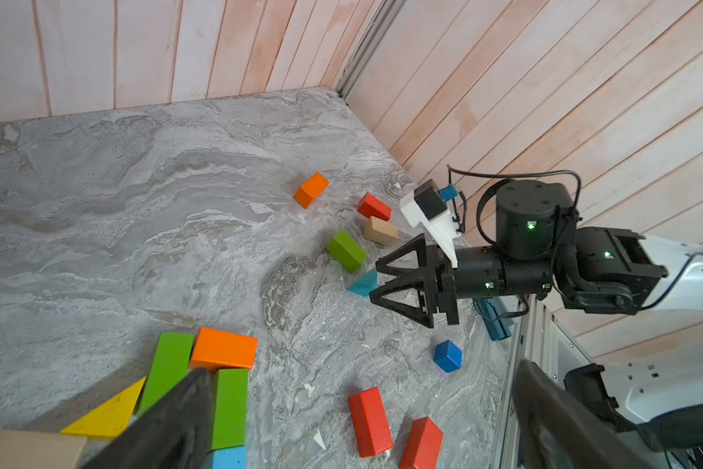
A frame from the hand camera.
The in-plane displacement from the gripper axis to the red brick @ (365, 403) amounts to 0.4 centimeters to the right and 26.8 centimeters down.
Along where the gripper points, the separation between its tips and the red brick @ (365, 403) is 15.6 centimeters.
